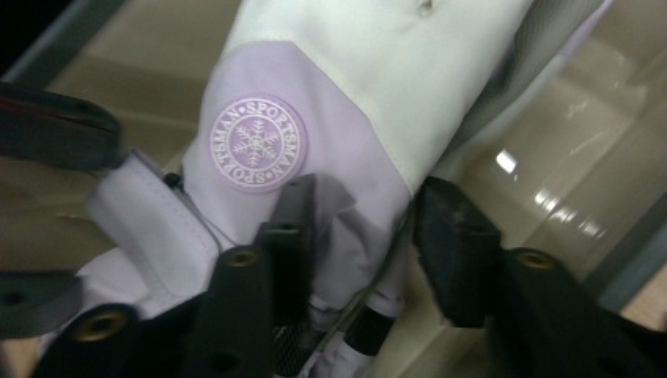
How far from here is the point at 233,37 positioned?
4.56 inches

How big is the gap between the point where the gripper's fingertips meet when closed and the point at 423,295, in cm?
6.6

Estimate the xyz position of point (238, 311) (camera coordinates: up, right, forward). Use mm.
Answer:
(-19, -15, 54)

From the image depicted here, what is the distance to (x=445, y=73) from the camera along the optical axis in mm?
94

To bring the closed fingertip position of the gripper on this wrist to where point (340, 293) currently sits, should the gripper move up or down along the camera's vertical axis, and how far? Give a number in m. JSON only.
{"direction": "down", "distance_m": 0.020}

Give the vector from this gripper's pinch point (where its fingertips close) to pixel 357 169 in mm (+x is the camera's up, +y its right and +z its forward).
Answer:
(12, -2, -12)

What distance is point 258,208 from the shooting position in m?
0.096

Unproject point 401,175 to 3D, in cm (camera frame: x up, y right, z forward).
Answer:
(0.3, 1.8, 9.1)

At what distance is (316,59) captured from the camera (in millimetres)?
105

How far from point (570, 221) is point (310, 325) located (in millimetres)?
126

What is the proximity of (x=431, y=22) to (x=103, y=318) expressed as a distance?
10.2cm

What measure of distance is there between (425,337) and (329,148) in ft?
0.319

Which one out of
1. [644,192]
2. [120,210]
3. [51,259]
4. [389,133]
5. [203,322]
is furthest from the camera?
[51,259]

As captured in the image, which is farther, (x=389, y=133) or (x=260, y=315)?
(x=389, y=133)

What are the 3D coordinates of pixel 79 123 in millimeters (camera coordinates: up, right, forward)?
(20, -79, 106)

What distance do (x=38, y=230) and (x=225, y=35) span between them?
13.4 cm

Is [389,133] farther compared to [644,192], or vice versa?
[644,192]

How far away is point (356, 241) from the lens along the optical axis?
86 millimetres

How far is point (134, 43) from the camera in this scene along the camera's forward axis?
0.154 meters

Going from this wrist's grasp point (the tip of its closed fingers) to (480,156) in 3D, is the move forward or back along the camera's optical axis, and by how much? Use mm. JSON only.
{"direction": "forward", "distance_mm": 50}

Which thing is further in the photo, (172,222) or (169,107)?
(169,107)

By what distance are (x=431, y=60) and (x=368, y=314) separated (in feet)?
0.264

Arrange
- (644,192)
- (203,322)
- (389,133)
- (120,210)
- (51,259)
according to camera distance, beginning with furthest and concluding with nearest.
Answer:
(51,259) > (644,192) > (120,210) > (389,133) > (203,322)

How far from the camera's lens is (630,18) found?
0.526ft

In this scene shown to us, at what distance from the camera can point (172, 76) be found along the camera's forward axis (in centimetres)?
17.7

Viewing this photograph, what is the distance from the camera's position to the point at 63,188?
6.55 inches

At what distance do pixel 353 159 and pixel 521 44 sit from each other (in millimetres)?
77
